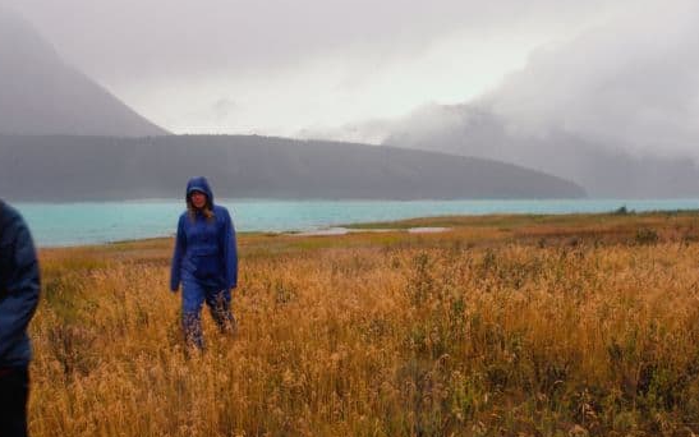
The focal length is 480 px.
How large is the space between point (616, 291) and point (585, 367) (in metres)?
3.27

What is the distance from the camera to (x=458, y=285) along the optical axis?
27.3 ft

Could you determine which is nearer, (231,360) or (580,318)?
(231,360)

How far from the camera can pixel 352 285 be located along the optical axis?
9.86 metres

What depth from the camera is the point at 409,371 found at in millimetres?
4802

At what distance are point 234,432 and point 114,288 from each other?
9853 mm

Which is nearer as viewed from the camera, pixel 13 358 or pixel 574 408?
pixel 13 358

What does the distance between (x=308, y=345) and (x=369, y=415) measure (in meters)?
1.65

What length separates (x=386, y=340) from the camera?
5674 millimetres

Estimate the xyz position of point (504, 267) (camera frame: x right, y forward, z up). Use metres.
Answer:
(3.79, 12.12, -1.26)

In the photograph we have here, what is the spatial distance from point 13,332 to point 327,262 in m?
14.3

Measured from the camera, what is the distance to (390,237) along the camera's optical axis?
33.3 metres

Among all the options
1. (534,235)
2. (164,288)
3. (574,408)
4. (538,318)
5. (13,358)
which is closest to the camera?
(13,358)

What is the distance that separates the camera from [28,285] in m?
2.66

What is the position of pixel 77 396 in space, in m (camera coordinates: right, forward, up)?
(-2.39, 3.88, -1.57)

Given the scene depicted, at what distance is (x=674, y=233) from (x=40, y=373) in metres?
27.5

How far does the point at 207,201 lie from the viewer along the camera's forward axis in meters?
6.39

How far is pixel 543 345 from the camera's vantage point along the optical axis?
228 inches

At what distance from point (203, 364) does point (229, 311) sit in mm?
1904

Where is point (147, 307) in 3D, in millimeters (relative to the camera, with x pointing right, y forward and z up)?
(-3736, 8394, -1647)

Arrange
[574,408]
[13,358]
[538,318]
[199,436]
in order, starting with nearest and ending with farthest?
[13,358], [199,436], [574,408], [538,318]

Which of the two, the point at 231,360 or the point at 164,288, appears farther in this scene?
the point at 164,288

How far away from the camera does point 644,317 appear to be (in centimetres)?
647
